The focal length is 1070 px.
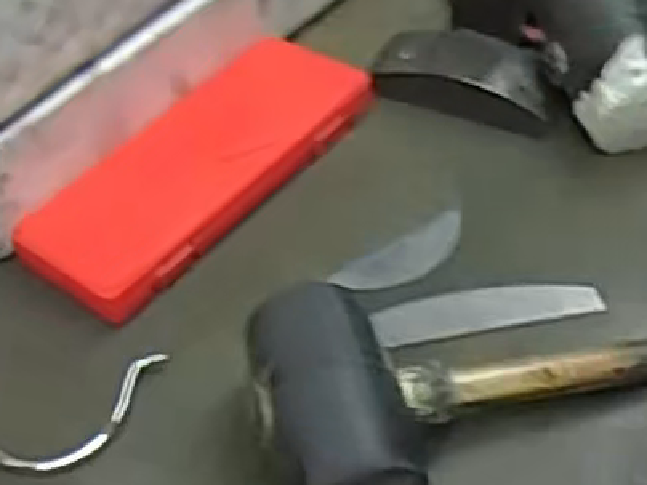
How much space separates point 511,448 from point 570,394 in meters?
0.04

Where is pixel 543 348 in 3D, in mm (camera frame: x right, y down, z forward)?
(121, 58, 622)

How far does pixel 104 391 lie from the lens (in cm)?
59.6

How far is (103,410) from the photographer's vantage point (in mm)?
590

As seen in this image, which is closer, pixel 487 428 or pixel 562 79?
pixel 487 428

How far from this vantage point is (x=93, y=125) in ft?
2.27

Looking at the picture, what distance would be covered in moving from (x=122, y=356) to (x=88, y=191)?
0.13m

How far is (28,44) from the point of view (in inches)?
23.83

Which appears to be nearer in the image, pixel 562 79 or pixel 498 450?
pixel 498 450

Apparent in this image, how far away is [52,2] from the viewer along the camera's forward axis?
1.978ft

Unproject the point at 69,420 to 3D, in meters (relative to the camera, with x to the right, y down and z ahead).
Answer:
(-0.139, 0.097, 0.582)

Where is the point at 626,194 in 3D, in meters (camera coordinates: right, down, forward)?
(0.192, -0.032, 0.710)

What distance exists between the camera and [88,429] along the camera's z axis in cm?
58.2

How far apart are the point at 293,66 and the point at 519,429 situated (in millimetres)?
309

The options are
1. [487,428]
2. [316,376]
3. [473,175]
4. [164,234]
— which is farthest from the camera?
[473,175]

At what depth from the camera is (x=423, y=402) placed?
549 mm

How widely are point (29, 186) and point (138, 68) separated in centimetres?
10.7

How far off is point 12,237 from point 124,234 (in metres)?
0.08

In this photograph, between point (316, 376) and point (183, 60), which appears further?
point (183, 60)

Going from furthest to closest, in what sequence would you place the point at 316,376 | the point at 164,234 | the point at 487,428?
the point at 164,234
the point at 487,428
the point at 316,376

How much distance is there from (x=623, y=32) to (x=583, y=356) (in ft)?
0.76

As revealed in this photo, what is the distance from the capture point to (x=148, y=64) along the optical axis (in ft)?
2.31

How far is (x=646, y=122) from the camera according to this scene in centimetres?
69.9
